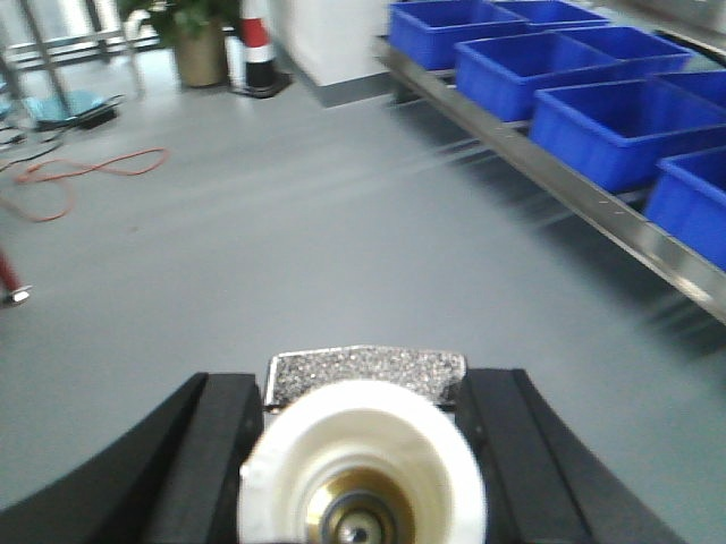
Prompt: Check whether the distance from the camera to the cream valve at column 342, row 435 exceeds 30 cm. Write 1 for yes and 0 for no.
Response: 0

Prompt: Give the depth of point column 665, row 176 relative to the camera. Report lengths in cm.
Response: Approximately 129.9 cm.

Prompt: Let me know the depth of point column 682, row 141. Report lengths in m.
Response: Roughly 1.448 m.

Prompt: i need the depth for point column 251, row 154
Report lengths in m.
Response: Point column 251, row 154 sits about 2.342 m away.

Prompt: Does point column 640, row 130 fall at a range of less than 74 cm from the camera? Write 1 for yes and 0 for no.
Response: 0

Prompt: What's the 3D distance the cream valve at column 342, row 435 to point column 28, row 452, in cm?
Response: They're about 153.9 cm apart.

